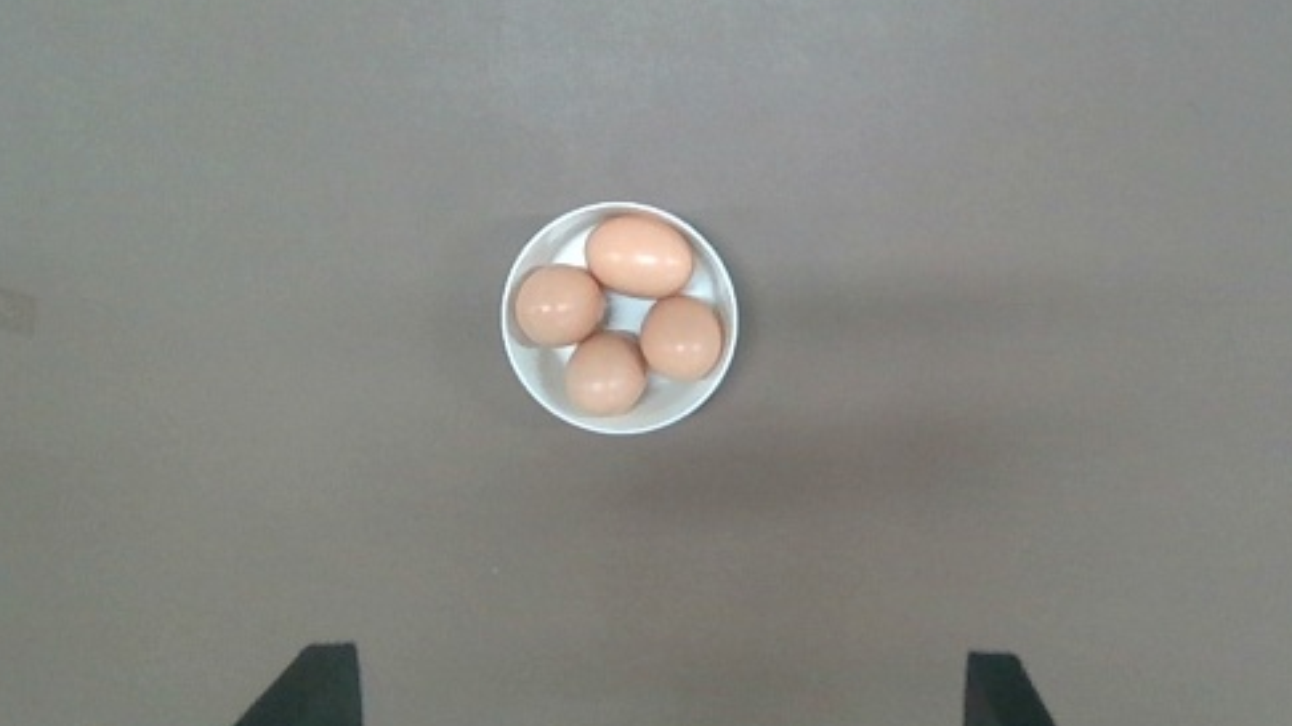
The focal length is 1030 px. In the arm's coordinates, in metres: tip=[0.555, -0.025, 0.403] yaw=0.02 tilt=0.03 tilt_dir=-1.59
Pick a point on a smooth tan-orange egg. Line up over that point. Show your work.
Smooth tan-orange egg: at (684, 331)
Going straight down, the gripper lands at: (712, 318)
Gap right in the picture ≈ -0.014 m
Gap up in the picture ≈ -0.006 m
Picture right, in the arm's axes = (cos(yaw), sin(yaw)) = (cos(0.02), sin(0.02)) = (1.000, 0.020)
Picture up, in the arm's axes = (-sin(yaw), cos(yaw)) = (-0.020, 1.000)
Move = gap right × picture right + gap up × picture up = -0.014 × (1.000, 0.020) + (-0.006) × (-0.020, 1.000) = (-0.014, -0.006) m
Target = tip + move = (0.555, -0.025) + (-0.014, -0.006) = (0.541, -0.031) m
Distance to move = √((-0.014)² + (-0.006)²) = 0.015 m
Lined up before the move (within 0.02 m)? 0.015 < 0.02, so yes
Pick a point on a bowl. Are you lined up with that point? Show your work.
Bowl: at (540, 365)
Going straight down, the gripper lands at: (712, 318)
Gap right in the picture ≈ -0.091 m
Gap up in the picture ≈ -0.025 m
Picture right, in the arm's axes = (cos(yaw), sin(yaw)) = (cos(0.02), sin(0.02)) = (1.000, 0.020)
Picture up, in the arm's axes = (-sin(yaw), cos(yaw)) = (-0.020, 1.000)
Move = gap right × picture right + gap up × picture up = -0.091 × (1.000, 0.020) + (-0.025) × (-0.020, 1.000) = (-0.090, -0.027) m
Target = tip + move = (0.555, -0.025) + (-0.090, -0.027) = (0.465, -0.052) m
Distance to move = √((-0.090)² + (-0.027)²) = 0.094 m
Lined up (within 0.02 m)? 0.094 ≥ 0.02, so no
